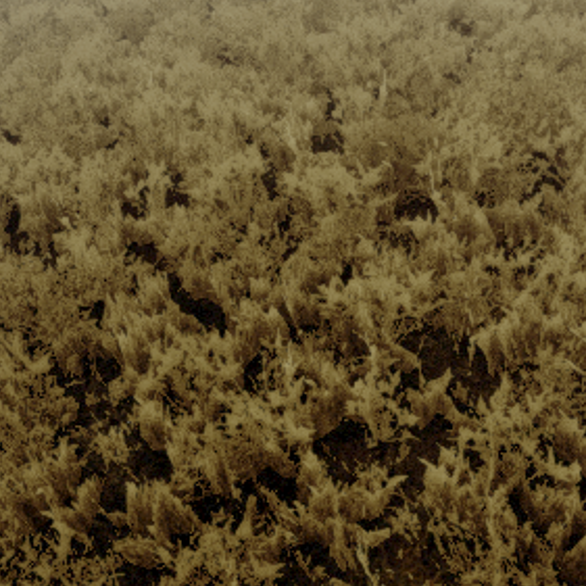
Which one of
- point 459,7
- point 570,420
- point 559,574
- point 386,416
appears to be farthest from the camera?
point 459,7

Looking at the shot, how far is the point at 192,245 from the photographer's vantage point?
448 centimetres

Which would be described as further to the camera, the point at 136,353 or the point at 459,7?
the point at 459,7

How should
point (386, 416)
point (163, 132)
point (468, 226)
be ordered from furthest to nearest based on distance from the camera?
point (163, 132), point (468, 226), point (386, 416)

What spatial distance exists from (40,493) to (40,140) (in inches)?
143

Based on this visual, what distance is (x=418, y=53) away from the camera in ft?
19.1

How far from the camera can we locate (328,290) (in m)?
3.86

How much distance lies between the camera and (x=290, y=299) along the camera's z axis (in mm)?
4335

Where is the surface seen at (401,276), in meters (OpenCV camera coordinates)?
(0.63, -0.14, 4.34)

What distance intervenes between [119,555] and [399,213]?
3052mm

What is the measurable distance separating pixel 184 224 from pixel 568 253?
2.49 meters

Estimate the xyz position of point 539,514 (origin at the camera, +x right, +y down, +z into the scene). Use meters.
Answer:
(1.06, 0.95, 3.49)

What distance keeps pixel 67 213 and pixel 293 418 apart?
2.95 m

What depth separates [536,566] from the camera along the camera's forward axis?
124 inches

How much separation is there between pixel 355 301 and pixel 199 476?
4.26 ft

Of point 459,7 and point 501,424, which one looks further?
point 459,7

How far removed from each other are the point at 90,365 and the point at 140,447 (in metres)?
0.68

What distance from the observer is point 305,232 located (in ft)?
16.4

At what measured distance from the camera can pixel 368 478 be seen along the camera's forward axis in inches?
146

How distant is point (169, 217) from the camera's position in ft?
17.5

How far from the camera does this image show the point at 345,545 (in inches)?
135

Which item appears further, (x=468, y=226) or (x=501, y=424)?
(x=468, y=226)

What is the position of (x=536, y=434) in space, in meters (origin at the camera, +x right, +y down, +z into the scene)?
(1.12, 0.63, 3.63)
